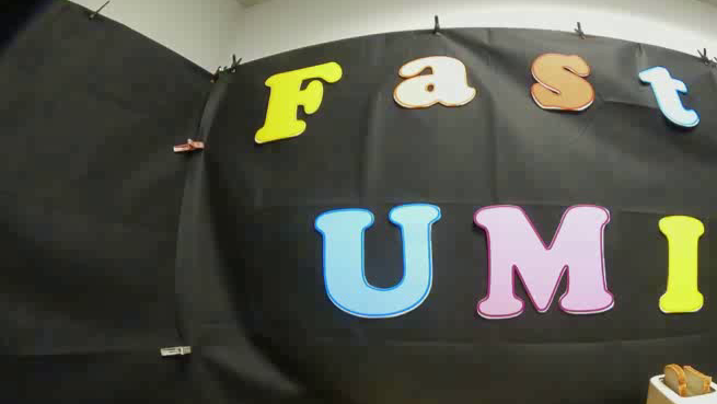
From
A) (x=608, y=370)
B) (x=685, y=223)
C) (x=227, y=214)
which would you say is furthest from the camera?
(x=227, y=214)

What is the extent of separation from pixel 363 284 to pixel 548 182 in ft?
1.77

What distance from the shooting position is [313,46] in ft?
3.88

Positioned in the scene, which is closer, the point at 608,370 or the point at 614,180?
the point at 608,370

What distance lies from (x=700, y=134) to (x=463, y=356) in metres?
1.08

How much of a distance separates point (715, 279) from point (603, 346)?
0.44 m

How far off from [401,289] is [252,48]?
4.060 feet

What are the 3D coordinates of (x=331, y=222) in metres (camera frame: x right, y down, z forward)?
(-0.069, 0.057, 0.896)

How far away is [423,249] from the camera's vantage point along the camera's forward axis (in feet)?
2.68

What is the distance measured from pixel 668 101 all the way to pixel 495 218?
78.5cm

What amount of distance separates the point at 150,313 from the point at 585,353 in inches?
46.37

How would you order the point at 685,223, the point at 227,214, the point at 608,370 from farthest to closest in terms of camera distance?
the point at 227,214
the point at 685,223
the point at 608,370

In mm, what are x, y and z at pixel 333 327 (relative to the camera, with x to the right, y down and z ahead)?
(-71, 343, 822)

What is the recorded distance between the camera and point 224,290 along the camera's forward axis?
3.146ft

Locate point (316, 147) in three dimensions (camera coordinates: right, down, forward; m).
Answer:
(-0.121, -0.179, 1.005)

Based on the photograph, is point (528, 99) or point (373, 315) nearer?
point (373, 315)

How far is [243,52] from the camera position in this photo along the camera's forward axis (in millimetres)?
1324

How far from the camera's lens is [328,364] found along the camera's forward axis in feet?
2.62

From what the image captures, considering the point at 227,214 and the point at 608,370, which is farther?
the point at 227,214

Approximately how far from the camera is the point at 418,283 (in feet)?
2.60

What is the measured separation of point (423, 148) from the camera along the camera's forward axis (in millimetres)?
914

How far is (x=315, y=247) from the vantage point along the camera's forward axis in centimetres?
89.8

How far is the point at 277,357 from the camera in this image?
85.6 cm
